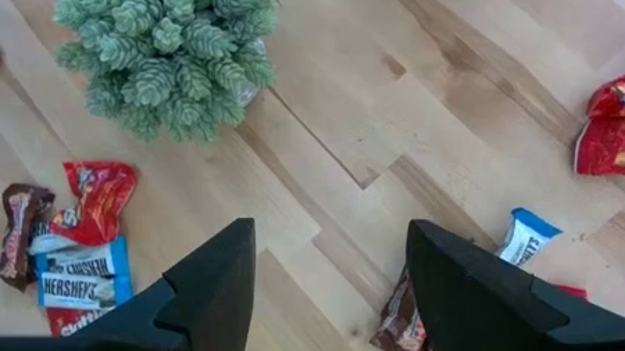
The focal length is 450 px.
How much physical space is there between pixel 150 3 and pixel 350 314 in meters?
0.255

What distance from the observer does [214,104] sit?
11.34 inches

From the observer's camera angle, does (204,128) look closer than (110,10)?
No

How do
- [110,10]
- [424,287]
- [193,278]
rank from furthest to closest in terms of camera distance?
1. [110,10]
2. [424,287]
3. [193,278]

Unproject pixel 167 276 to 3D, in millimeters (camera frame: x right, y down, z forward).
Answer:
(-24, 17, 74)

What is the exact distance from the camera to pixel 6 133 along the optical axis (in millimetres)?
433

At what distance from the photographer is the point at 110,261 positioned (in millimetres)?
382

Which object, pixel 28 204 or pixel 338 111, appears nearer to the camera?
pixel 338 111

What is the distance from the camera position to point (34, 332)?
0.412 m

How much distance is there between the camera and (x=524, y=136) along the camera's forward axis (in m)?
0.327

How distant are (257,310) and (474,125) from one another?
0.722ft

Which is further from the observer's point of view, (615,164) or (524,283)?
(615,164)

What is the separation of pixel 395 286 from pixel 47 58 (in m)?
0.384

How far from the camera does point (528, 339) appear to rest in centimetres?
6.4

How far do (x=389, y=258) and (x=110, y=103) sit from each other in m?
0.224

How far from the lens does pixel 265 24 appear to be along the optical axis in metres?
0.283

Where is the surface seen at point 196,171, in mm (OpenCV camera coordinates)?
(-99, -4, 384)

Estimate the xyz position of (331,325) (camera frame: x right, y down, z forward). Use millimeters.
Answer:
(14, 115, 350)

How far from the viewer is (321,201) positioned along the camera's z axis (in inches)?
14.08

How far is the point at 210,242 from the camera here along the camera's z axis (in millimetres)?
91

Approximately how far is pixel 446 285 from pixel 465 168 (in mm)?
263

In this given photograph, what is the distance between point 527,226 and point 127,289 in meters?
0.319

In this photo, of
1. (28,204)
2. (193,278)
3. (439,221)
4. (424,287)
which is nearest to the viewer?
(193,278)
